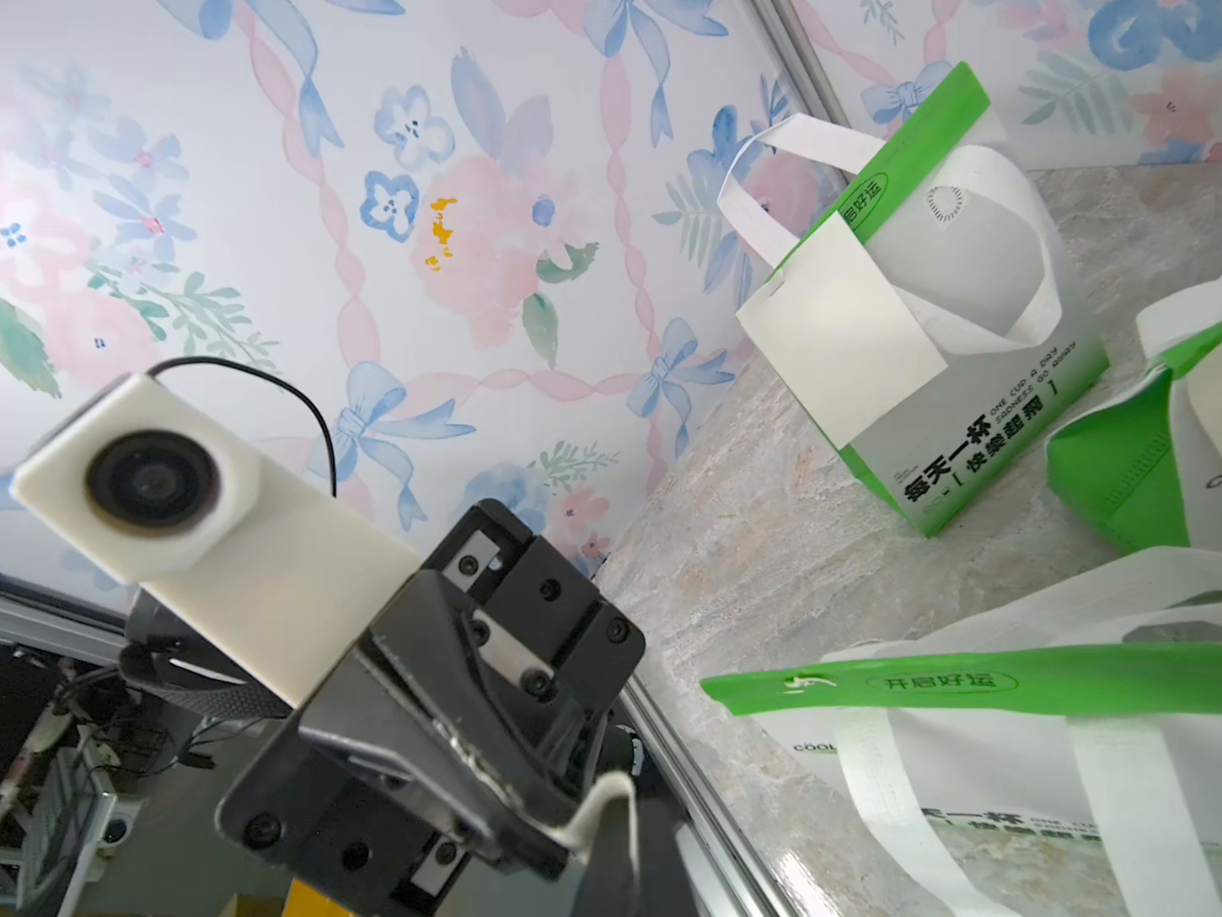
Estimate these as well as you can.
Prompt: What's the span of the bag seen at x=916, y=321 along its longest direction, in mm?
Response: 308

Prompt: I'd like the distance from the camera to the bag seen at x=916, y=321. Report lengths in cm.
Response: 39.0

